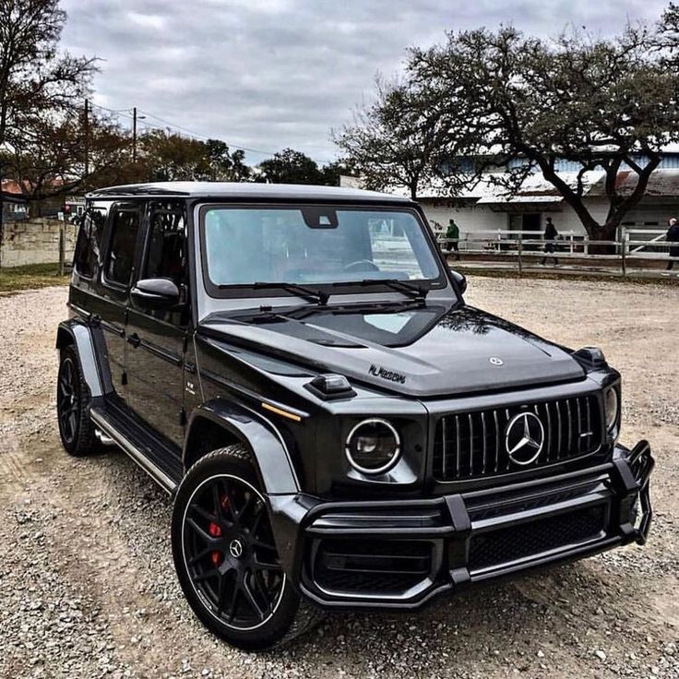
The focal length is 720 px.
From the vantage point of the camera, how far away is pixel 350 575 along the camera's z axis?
2547 mm

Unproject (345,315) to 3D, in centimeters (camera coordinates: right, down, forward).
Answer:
(3, -12, 354)

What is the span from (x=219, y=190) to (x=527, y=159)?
2690 centimetres

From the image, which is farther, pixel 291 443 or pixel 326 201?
pixel 326 201

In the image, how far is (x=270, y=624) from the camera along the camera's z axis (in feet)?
9.03

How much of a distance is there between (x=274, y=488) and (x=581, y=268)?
21541 mm

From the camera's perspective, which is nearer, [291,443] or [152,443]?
[291,443]

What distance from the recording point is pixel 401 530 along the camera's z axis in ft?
8.04

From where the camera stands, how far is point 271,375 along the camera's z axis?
284 cm

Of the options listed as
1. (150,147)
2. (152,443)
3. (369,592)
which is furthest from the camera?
(150,147)

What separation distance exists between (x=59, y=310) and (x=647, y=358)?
1020 cm

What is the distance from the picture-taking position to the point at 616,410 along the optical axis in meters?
3.18

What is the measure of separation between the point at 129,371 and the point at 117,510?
2.76 feet

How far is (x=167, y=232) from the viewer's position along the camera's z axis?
13.1 feet

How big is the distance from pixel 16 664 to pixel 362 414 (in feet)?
5.60

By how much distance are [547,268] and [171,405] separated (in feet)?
67.8

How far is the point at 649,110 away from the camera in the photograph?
73.8 ft

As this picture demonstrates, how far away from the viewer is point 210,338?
3.35 metres

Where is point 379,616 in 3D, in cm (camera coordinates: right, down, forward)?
(18, 122, 318)

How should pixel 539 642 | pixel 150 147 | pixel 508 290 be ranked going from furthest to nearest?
pixel 150 147, pixel 508 290, pixel 539 642

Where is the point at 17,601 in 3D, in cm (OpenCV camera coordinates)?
(-147, 120, 329)

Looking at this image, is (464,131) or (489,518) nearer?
(489,518)

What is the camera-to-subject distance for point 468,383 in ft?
8.95
